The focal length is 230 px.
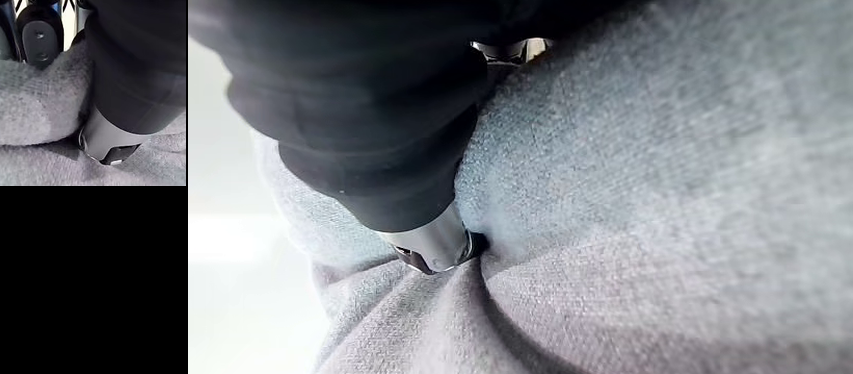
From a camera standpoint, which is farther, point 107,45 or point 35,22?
point 35,22

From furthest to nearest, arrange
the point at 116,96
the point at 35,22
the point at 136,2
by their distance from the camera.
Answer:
the point at 35,22
the point at 116,96
the point at 136,2

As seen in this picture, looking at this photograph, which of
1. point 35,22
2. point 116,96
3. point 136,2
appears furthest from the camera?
point 35,22

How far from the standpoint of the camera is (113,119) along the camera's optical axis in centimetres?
8.3

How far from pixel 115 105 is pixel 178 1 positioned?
0.135 ft

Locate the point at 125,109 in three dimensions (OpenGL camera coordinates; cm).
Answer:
(1.1, -0.6, -8.0)

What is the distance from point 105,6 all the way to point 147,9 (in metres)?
0.012

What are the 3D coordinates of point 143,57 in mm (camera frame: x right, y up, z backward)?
(14, 10, -63)

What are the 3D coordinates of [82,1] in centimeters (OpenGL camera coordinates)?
(-0.4, 3.8, -9.6)

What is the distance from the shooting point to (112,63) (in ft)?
0.224

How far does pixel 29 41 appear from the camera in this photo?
0.113 m

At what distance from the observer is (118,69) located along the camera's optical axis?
6.8 centimetres

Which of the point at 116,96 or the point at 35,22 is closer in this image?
the point at 116,96

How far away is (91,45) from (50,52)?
0.049 m

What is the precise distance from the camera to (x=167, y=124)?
0.086 m

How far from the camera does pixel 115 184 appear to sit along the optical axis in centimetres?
9.9

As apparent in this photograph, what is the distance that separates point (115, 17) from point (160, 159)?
0.080 metres

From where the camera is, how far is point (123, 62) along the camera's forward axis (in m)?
0.066

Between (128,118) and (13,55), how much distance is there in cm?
7.3

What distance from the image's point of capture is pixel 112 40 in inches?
2.63

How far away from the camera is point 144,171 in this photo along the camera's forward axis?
0.107 m

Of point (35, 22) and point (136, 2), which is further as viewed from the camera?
point (35, 22)
